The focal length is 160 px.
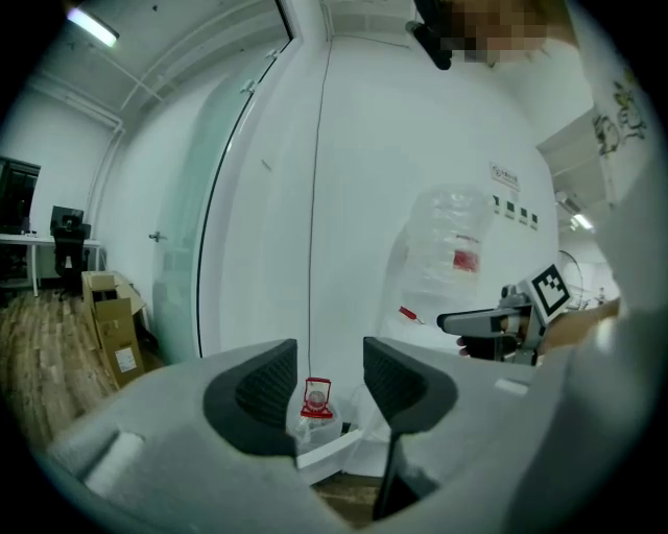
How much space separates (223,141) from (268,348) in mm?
685

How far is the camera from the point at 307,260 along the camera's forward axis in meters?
0.672

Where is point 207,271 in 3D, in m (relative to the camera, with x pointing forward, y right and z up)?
(0.438, -0.421, -0.026)

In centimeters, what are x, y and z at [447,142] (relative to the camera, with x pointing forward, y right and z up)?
(59.8, 59.4, 64.2)

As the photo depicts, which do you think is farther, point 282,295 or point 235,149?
point 282,295

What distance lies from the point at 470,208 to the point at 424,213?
0.459ft

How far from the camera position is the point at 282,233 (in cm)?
68.1

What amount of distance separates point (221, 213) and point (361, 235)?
53.7 cm

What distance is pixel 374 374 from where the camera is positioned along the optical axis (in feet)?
0.301

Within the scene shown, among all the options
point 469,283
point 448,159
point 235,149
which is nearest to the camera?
point 469,283

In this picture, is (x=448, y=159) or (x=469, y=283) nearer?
(x=469, y=283)

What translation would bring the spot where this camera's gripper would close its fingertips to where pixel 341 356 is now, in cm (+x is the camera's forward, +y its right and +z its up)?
(55.6, 2.6, -37.5)

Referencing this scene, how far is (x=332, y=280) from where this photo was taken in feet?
2.176

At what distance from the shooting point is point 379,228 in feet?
2.106

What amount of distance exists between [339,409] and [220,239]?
39.11 inches

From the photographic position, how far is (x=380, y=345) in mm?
95

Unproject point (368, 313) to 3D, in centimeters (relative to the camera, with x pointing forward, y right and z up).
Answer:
(65.2, 14.9, -21.5)

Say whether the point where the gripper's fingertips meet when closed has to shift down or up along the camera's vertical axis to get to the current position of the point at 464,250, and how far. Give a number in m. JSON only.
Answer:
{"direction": "up", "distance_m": 0.090}

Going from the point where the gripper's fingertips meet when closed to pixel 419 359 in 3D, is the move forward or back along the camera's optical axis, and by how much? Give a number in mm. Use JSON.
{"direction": "back", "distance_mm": 42}

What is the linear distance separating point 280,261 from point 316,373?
0.575 meters

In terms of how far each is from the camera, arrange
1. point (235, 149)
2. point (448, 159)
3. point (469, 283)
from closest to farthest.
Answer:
point (469, 283)
point (235, 149)
point (448, 159)

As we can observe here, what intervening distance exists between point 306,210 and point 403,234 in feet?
1.424

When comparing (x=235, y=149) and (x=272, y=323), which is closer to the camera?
(x=235, y=149)

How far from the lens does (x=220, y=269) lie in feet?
1.615

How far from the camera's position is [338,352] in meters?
0.667

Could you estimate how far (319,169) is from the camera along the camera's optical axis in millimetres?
660

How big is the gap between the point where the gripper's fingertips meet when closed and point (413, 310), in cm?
44.1
